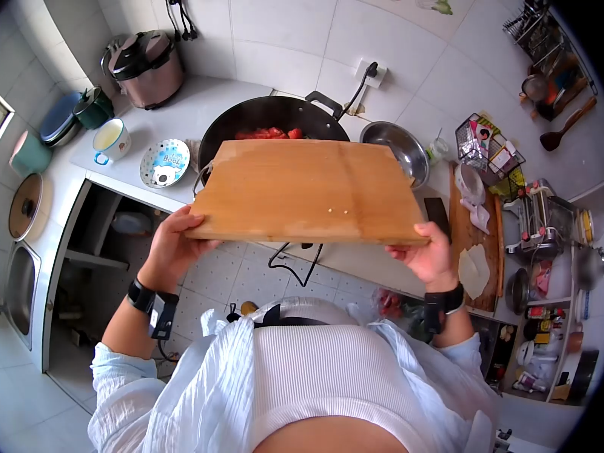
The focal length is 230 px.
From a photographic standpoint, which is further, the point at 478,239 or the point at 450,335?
the point at 478,239

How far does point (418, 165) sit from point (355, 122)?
0.955ft

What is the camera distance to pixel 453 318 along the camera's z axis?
29.2cm

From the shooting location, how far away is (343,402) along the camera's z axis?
6.78 inches

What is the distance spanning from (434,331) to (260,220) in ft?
1.03

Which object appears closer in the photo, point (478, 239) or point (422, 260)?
point (422, 260)

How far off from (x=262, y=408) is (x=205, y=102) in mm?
989

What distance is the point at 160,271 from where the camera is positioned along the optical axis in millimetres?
263

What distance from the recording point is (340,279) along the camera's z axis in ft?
4.40

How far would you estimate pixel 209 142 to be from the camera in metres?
0.46

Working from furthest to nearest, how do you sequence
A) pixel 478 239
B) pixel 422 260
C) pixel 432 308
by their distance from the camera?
1. pixel 478 239
2. pixel 422 260
3. pixel 432 308

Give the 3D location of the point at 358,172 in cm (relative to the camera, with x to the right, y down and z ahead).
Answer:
(9.9, -9.2, 38.3)

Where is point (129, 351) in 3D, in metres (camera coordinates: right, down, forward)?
(-0.237, 0.177, 0.222)

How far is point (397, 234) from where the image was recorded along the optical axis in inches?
12.08

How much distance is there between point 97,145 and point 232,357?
2.883ft

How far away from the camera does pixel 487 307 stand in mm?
657

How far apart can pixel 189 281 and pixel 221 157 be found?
3.430 feet

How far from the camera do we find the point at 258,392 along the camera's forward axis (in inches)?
6.83

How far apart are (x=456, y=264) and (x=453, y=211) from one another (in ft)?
0.68

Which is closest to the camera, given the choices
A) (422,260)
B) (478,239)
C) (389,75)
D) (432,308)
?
(432,308)

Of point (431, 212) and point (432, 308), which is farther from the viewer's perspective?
point (431, 212)

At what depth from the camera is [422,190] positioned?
760mm

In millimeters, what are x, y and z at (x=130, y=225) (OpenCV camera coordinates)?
(-983, -12, 1066)
